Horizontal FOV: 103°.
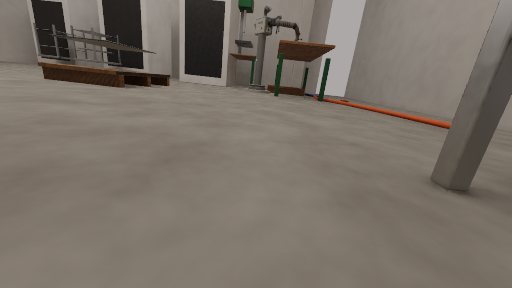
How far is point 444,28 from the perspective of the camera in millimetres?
3149

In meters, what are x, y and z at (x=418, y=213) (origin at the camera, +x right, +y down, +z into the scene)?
(0.316, 0.135, 0.401)

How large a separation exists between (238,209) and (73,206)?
0.252 metres

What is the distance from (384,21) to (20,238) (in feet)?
21.683

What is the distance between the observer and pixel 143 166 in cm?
46.7

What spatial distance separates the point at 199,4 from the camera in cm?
428.6

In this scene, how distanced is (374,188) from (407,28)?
5080 mm

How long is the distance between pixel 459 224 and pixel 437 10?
4.546 m

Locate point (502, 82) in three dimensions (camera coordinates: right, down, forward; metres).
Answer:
(0.528, -0.132, 0.441)

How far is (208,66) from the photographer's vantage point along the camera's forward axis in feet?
15.165

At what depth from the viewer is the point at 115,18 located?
186.02 inches

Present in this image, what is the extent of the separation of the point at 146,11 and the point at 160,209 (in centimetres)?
579.9

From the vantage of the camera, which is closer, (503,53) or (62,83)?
(503,53)

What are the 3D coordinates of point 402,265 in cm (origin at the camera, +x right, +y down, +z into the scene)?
(19.4, 16.1, 27.3)

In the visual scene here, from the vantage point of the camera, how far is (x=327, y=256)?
27.4 centimetres

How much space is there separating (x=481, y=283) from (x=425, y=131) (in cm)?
152.0

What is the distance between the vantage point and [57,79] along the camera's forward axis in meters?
2.083

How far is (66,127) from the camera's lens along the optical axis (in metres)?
0.675

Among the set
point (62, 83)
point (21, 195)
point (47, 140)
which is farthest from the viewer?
point (62, 83)

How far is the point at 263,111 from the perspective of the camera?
1.537 m

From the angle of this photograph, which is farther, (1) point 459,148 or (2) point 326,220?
(1) point 459,148

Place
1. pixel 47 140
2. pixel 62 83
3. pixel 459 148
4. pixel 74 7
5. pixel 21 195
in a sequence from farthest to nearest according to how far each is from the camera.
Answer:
pixel 74 7
pixel 62 83
pixel 47 140
pixel 459 148
pixel 21 195

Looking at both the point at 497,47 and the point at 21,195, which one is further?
the point at 497,47
